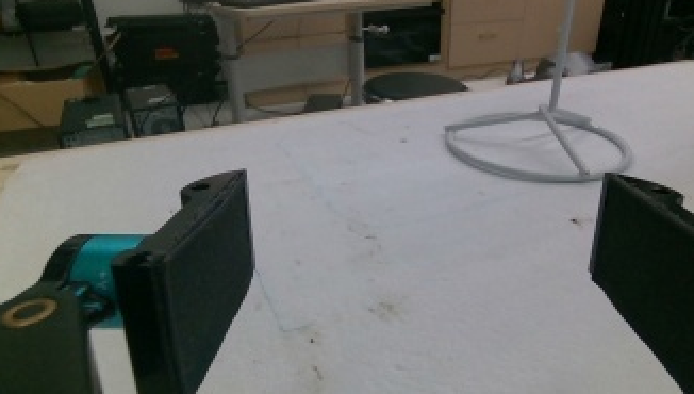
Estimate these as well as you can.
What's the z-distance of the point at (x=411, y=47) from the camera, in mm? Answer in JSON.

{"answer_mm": 2492}

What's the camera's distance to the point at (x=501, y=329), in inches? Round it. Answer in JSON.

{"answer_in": 7}

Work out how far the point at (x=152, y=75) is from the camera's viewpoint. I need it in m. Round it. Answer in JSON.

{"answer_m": 2.51}

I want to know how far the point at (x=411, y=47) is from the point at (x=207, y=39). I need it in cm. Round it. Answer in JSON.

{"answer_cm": 110}

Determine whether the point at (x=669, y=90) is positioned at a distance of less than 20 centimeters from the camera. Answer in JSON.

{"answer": false}

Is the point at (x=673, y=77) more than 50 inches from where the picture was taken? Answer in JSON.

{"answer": false}

